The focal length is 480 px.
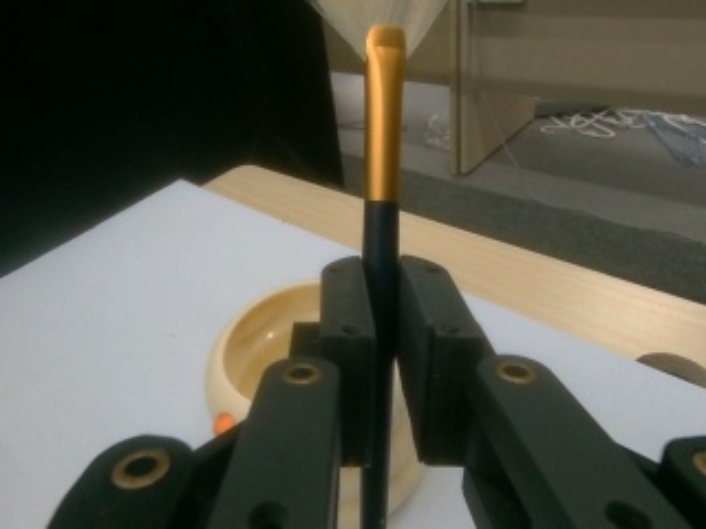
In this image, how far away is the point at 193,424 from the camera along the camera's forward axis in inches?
12.35

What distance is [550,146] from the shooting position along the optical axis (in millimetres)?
1918

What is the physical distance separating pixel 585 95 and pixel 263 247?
4.350 feet

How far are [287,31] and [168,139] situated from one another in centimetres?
45.1

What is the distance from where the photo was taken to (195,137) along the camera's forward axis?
4.116 feet

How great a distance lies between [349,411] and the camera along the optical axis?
0.247 feet

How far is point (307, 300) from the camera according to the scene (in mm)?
260

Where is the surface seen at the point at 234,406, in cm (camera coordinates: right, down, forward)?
(-5.0, 6.0, 20.0)

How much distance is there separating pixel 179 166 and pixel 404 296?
1.263 meters

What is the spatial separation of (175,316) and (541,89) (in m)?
1.438

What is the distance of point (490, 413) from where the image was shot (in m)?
0.064

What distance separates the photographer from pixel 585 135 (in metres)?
1.956

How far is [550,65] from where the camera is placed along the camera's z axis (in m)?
1.433

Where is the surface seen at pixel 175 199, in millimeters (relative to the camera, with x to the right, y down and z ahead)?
(-212, -78, 563)

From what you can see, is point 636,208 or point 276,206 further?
point 636,208

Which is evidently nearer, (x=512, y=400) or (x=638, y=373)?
(x=512, y=400)

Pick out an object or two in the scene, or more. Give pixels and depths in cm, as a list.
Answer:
- slim black-and-tan spoon (380, 133): 8.2 cm

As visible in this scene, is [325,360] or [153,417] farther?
[153,417]
